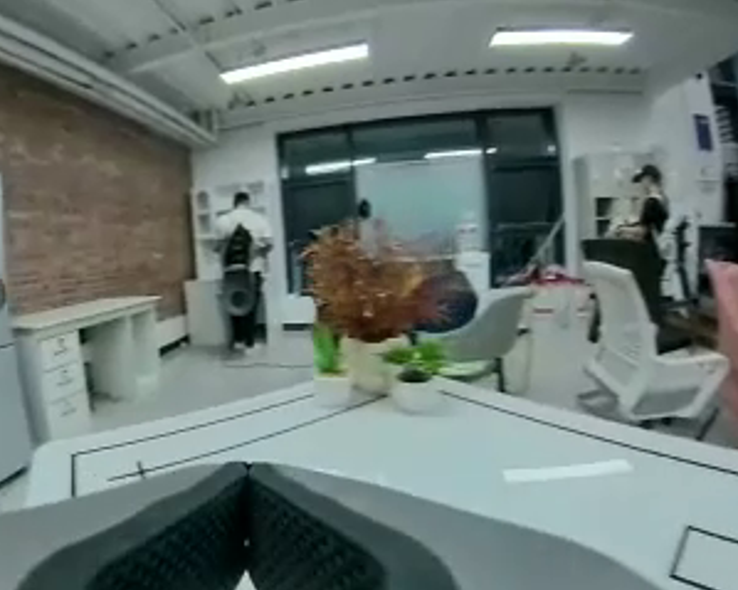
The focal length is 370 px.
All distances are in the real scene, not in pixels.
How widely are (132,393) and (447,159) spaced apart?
423.5cm

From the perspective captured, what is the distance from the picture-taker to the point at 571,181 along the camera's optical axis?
168.14 inches

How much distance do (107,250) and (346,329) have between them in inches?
120.49

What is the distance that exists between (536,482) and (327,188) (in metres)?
4.54

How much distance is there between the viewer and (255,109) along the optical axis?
4.13 meters

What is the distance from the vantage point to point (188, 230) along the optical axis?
13.672 ft

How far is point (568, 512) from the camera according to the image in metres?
0.30

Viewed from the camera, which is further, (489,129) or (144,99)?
(489,129)

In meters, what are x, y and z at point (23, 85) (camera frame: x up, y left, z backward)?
(1.519, 2.291, -1.627)

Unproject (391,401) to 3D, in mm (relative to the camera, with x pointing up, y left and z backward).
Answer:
(-154, -36, -547)

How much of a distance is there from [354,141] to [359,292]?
4420mm

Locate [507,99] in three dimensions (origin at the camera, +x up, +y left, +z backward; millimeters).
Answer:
(2234, -1720, -4207)

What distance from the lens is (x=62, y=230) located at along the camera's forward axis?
2.12 meters

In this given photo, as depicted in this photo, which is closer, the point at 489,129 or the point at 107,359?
the point at 107,359

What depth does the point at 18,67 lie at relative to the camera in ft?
4.97

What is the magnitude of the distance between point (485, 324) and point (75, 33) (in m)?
3.38

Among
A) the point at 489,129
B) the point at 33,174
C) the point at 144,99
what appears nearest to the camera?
the point at 33,174

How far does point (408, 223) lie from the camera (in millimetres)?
4613

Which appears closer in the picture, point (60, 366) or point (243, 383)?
point (60, 366)

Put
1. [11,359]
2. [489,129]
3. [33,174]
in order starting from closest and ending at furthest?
1. [11,359]
2. [33,174]
3. [489,129]

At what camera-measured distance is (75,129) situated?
2.21m

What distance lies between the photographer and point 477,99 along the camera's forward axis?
4.30 metres

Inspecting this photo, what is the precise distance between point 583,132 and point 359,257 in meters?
4.75
